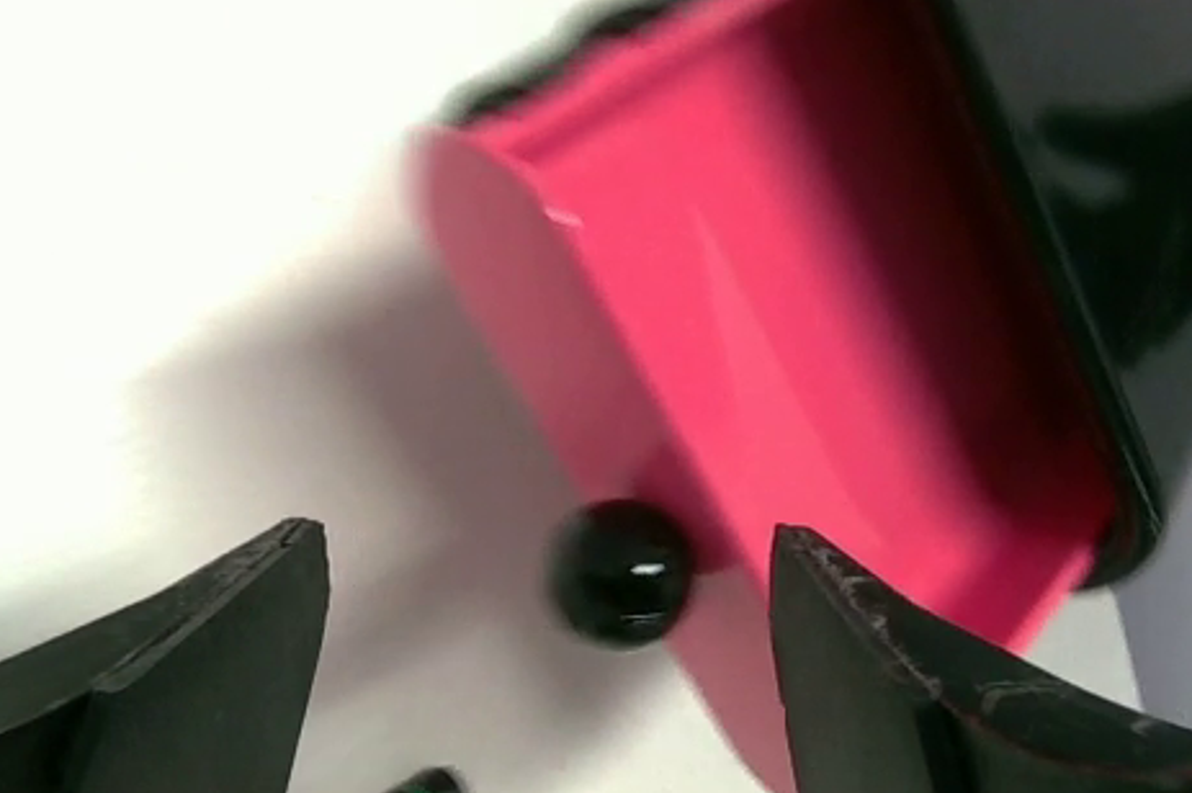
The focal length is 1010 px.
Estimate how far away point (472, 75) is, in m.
0.356
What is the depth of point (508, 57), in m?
0.367
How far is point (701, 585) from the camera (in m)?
0.207
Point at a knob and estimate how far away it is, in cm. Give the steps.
Position in the image: (626, 572)
Endpoints: (599, 643), (644, 506)
Apparent size = sqrt((644 - 599)^2 + (643 - 506)^2) = 144 px
Real size ≈ 2.8 cm
Distance = focal length * real size / apparent size = 1010 * 2.8 / 144 = 19.6 cm
